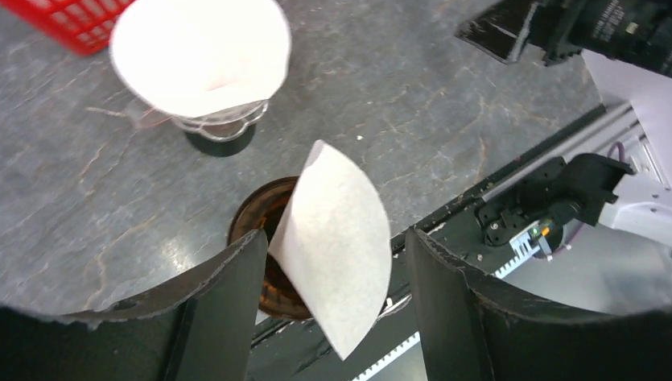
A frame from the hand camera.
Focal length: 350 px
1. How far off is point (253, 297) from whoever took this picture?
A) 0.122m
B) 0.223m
A
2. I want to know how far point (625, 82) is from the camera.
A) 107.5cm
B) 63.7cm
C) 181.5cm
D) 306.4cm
B
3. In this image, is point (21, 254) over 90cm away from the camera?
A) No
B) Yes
A
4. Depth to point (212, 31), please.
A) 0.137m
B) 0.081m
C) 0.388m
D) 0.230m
D
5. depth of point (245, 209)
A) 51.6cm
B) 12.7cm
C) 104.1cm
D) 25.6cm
D
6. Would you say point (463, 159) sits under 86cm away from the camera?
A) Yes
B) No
A
